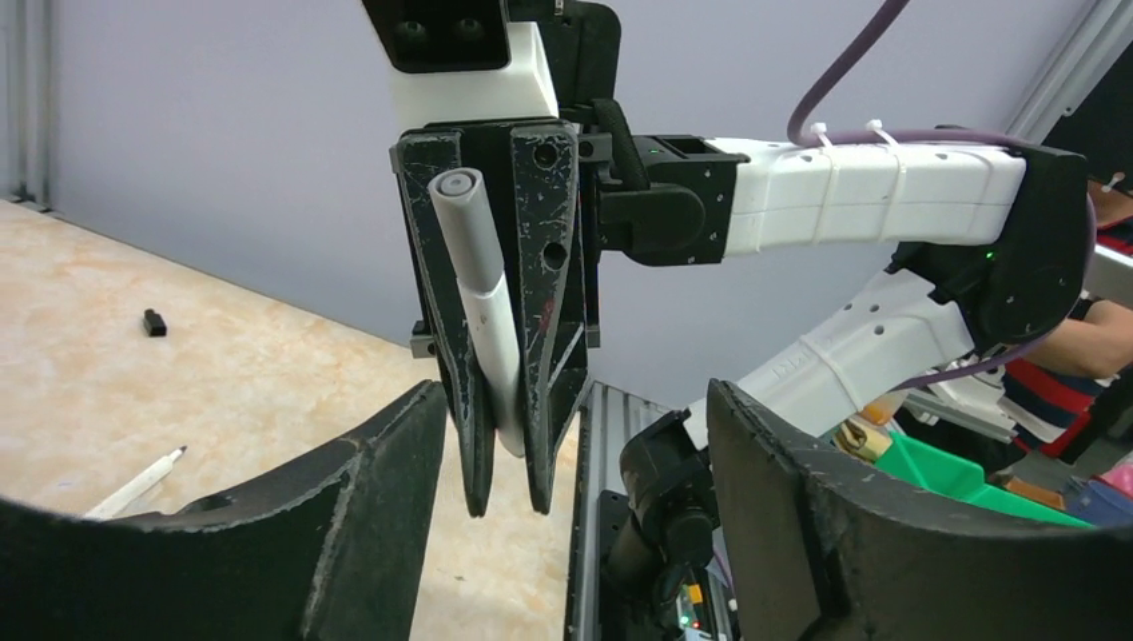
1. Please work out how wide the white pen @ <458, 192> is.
1.2 centimetres
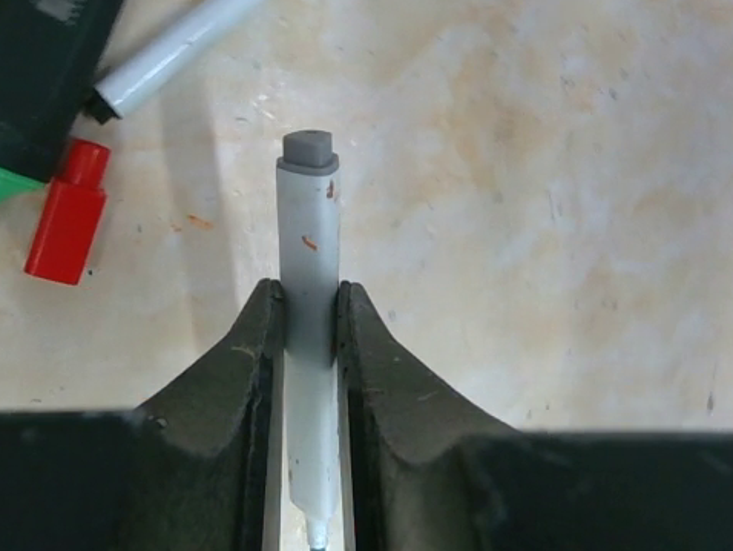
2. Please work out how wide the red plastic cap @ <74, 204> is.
1.2 centimetres
